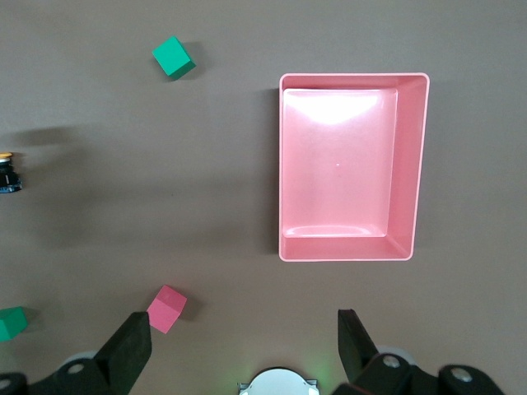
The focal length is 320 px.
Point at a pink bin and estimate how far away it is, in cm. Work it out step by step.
Location: (418, 164)
Opposite edges: (279, 167), (421, 167)
Apparent size = 421 − 279 = 142 px
Actual size ≈ 25.6 cm
Depth = focal length × actual size ÷ apparent size = 320 × 25.6 ÷ 142 = 57.7 cm
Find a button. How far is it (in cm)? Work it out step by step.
Location: (7, 173)
Opposite edges: (11, 152), (11, 192)
Apparent size = 192 − 152 = 40 px
Actual size ≈ 8.0 cm
Depth = focal length × actual size ÷ apparent size = 320 × 8.0 ÷ 40 = 64.0 cm
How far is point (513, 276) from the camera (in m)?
0.688
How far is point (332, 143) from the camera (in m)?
0.627
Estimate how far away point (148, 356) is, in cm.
14.8
